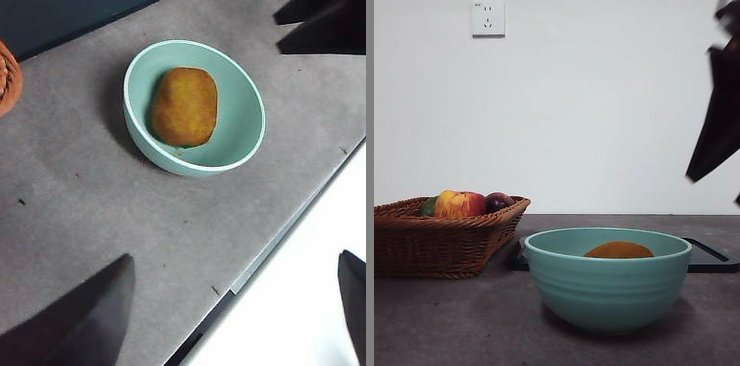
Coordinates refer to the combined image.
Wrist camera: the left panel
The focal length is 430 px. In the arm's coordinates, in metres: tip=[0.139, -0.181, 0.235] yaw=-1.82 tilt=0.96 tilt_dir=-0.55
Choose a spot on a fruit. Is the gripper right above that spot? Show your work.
Fruit: pixel (184, 105)
Where the gripper would land: (116, 357)
Gap right in the picture ≈ 0.020 m
Gap up in the picture ≈ 0.182 m
Picture right, in the arm's axes = (cos(yaw), sin(yaw)) = (cos(-1.82), sin(-1.82)) = (-0.247, -0.969)
Picture up, in the arm's axes = (-sin(yaw), cos(yaw)) = (0.969, -0.247)
Move = gap right × picture right + gap up × picture up = 0.020 × (-0.247, -0.969) + 0.182 × (0.969, -0.247) = (0.171, -0.064) m
Goal = tip + move = (0.139, -0.181) + (0.171, -0.064) = (0.310, -0.245) m
Distance to move = √(0.171² + (-0.064)²) = 0.183 m
Lined up (within 0.02 m)? 0.183 ≥ 0.02, so no
